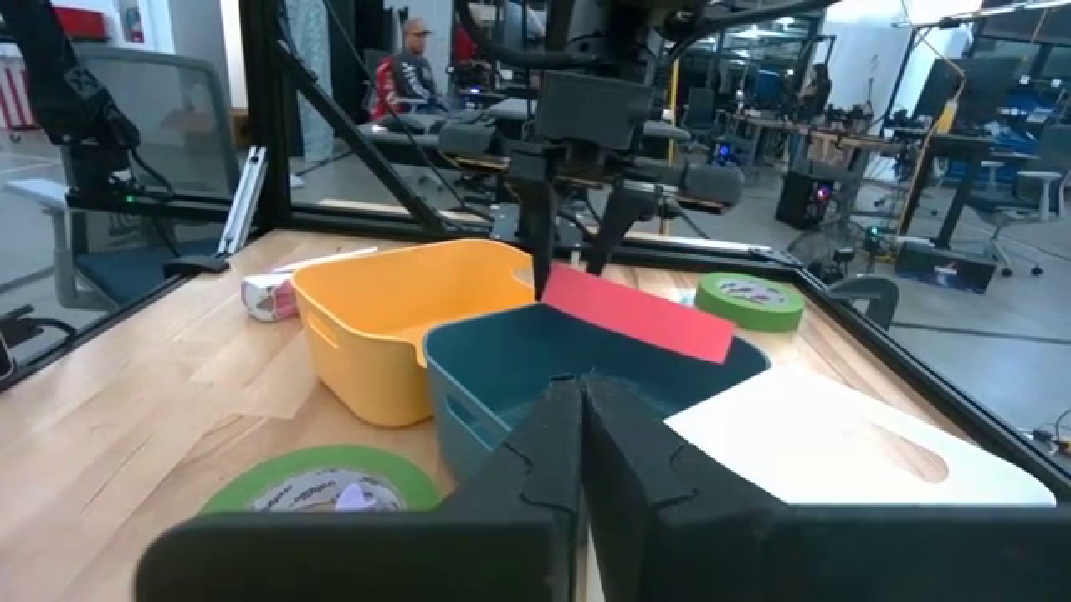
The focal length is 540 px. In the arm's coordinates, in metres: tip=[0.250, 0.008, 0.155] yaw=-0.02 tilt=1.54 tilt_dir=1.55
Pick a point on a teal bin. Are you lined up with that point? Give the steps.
Teal bin: pixel (496, 353)
Going straight down, the gripper lands: below the picture
Gap right in the picture: about -0.021 m
Gap up in the picture: about 0.243 m
Picture right, in the arm's axes = (cos(yaw), sin(yaw)) = (cos(-0.02), sin(-0.02)) = (1.000, -0.020)
Picture up, in the arm's axes = (-sin(yaw), cos(yaw)) = (0.020, 1.000)
Move = gap right * picture right + gap up * picture up = -0.021 * (1.000, -0.020) + 0.243 * (0.020, 1.000) = (-0.016, 0.243) m
Target = tip + move = (0.250, 0.008) + (-0.016, 0.243) = (0.234, 0.251) m
Distance to move = sqrt((-0.016)^2 + 0.243^2) = 0.244 m
Lined up (within 0.02 m)? 0.244 >= 0.02, so no
